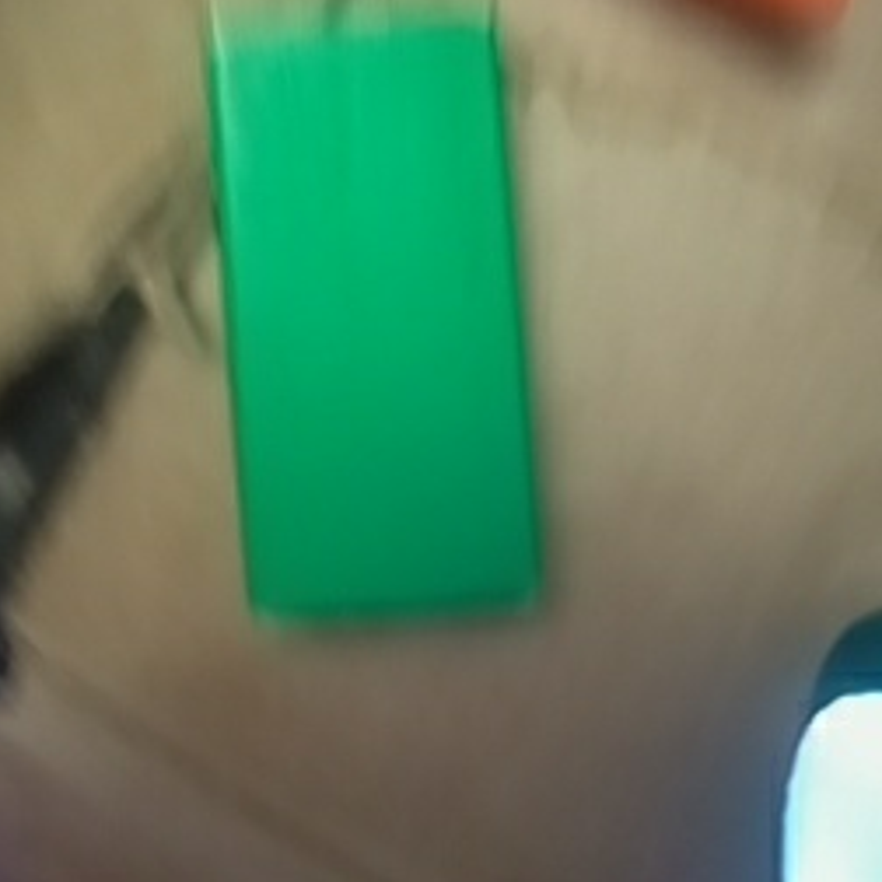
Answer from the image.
What's the grasp width for the green block at (362, 148)?
[A] 2 in
[B] 1 in
[C] 6 in
[D] 4 in
B
Depth reading at the green block at (362, 148)?
[A] 5 in
[B] 2 in
A
